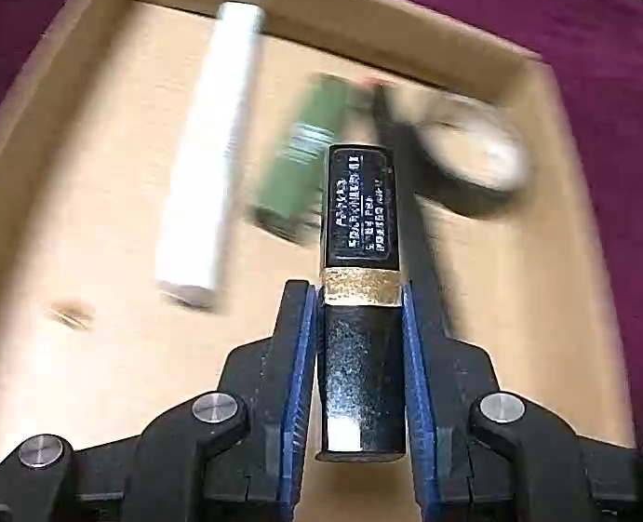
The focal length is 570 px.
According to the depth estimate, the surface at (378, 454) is 11 cm from the camera.
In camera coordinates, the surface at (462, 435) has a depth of 8 cm.
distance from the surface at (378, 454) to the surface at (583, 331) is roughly 12 cm
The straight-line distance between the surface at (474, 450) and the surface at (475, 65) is 22 cm.
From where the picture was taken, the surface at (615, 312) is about 25 cm away.
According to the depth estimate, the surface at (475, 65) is 26 cm from the camera.
